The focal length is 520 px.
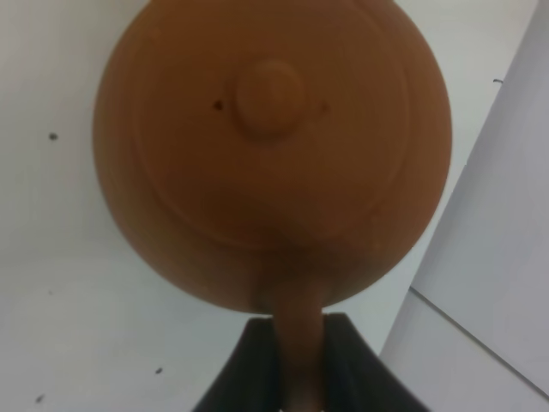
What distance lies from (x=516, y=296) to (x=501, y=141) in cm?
10.8

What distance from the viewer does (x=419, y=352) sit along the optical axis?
1.406 ft

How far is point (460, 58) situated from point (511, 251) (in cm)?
13.9

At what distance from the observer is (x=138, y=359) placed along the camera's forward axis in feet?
0.927

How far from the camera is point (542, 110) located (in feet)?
1.128

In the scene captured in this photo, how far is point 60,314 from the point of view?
0.788 ft

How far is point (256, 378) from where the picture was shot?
8.9 cm

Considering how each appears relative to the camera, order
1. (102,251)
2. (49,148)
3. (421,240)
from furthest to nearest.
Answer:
(421,240)
(102,251)
(49,148)

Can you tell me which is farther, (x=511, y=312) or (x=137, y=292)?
(x=511, y=312)

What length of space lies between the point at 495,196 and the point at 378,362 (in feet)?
1.027

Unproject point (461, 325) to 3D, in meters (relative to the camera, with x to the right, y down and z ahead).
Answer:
(0.143, 0.088, 0.396)

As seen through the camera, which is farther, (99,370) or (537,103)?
(537,103)

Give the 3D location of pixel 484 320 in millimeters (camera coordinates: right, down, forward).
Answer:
(154, 81, 381)

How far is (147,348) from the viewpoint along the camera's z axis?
0.283 m

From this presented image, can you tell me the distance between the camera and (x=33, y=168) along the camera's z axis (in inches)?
7.94

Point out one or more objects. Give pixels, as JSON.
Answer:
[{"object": "brown teapot", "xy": [270, 146]}]

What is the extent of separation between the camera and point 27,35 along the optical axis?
0.586ft

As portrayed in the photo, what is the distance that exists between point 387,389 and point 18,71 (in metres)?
0.165
